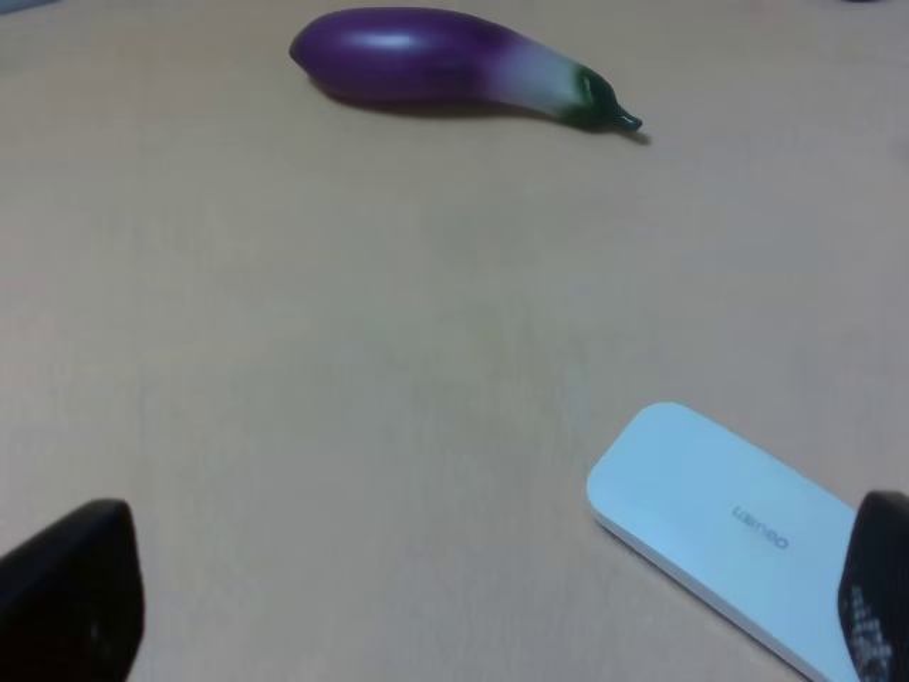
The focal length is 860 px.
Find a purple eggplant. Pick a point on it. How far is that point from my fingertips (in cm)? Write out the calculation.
Where the fingertips would meet: pixel (485, 556), depth: about 12.4 cm
Purple eggplant: pixel (439, 58), depth: about 49.0 cm
Ahead = object depth - fingertip depth = 49.0 - 12.4 = 36.6 cm
Right of the fingertips: about -1.6 cm
Down from the fingertips: about -19.3 cm
Distance = sqrt(ahead^2 + right^2 + down^2) = sqrt(36.6^2 + (-1.6)^2 + (-19.3)^2) = 41.4 cm
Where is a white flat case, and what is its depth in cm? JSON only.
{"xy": [725, 527], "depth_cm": 32.9}
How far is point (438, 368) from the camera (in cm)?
40.0
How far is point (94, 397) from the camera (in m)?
0.408
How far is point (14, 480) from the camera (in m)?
0.384
